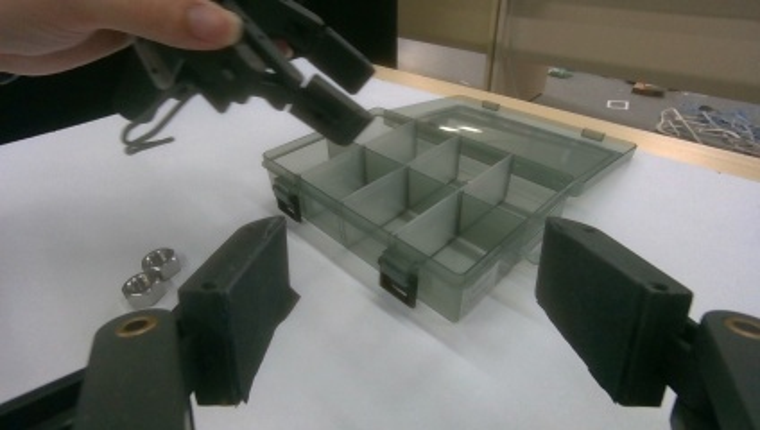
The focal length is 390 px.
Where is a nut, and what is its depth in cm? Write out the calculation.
Position in the image: (160, 262)
Edges: (154, 252), (168, 279)
Size in the image = √((168 - 154)² + (279 - 252)²) = 30 px
Physical size ≈ 2.1 cm
Depth = focal length × physical size / size in the image = 390 × 2.1 / 30 = 27.3 cm
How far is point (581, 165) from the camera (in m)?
0.34
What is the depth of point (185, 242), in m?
0.29
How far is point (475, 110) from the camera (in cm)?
44.1
